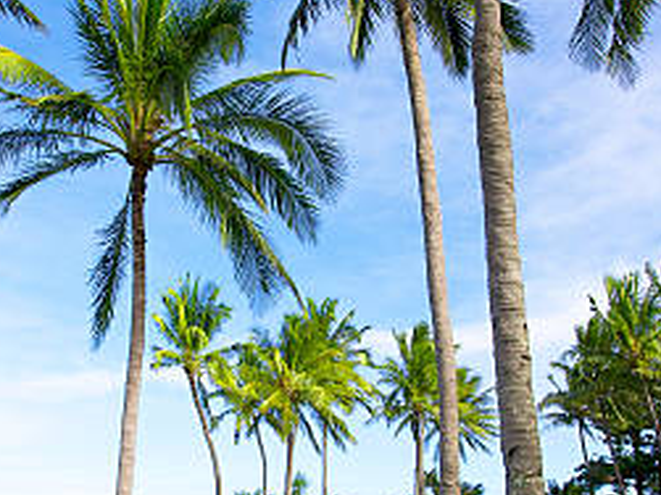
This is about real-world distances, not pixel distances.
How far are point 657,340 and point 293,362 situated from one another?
18.4m

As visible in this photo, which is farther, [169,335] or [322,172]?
[169,335]

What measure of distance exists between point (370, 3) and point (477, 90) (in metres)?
7.17

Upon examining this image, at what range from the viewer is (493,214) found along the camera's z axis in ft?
20.2

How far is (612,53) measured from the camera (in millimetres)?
14818

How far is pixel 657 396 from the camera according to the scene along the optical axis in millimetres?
41400

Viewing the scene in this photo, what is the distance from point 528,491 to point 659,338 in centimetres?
3641

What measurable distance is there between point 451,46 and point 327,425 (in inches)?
1347

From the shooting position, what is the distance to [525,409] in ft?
18.1

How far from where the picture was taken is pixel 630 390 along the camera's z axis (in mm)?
40297

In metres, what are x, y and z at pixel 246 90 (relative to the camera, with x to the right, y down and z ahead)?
(-1.59, -2.72, 13.60)

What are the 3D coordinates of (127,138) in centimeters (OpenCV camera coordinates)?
(-369, -188, 1319)

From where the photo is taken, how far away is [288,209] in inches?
557

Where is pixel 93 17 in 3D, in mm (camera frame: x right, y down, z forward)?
(-4343, -4059, 13514)

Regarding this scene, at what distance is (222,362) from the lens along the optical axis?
38.1 meters

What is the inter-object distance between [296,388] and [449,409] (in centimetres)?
2955

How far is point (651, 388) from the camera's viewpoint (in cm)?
3953

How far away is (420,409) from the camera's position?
143 ft

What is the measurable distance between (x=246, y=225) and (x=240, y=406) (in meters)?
28.8

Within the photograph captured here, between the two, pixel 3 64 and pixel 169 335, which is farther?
pixel 169 335
